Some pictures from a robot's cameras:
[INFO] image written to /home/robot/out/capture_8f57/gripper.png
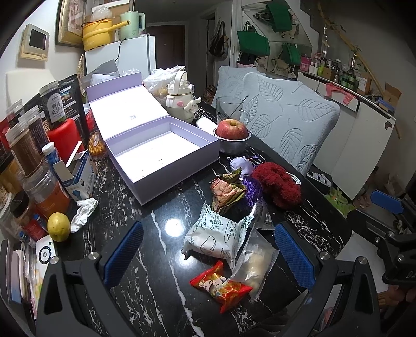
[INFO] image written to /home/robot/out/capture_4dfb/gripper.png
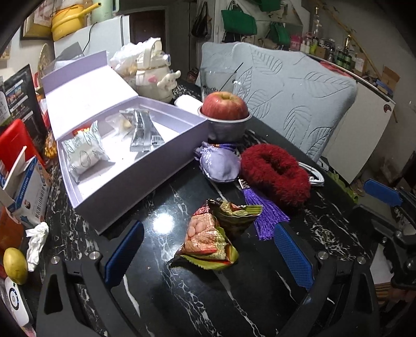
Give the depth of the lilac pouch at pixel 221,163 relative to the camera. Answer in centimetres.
~20.8 cm
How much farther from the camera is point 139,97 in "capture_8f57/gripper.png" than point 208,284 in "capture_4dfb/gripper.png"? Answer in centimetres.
34.4 cm
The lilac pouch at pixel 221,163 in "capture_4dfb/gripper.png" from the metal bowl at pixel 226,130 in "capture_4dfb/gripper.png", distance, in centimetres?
~7.5 cm
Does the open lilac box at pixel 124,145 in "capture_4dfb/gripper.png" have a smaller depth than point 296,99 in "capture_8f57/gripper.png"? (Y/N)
Y
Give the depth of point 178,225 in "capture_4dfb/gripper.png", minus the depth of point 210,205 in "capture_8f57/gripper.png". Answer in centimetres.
-11.7 cm
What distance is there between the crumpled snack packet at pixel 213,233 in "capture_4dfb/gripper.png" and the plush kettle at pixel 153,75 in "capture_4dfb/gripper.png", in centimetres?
~37.8 cm
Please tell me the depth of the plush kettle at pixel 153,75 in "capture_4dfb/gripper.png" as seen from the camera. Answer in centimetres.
~31.8 cm
